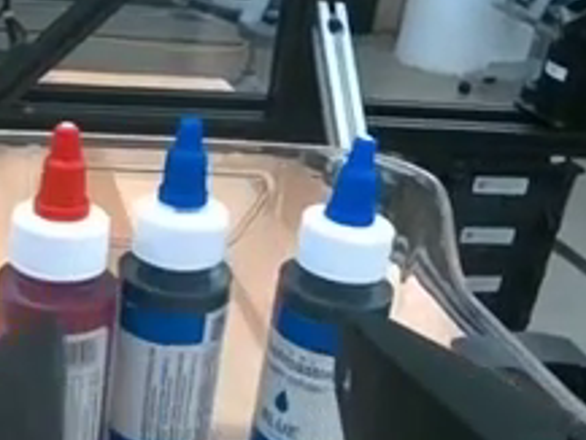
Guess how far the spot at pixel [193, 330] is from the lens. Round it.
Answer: 25 centimetres.
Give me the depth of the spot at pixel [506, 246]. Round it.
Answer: 72 centimetres.
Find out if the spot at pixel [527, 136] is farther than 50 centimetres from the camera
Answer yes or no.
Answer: Yes.
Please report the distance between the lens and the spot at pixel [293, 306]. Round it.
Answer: 27 centimetres.
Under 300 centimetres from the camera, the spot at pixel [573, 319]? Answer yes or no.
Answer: Yes.
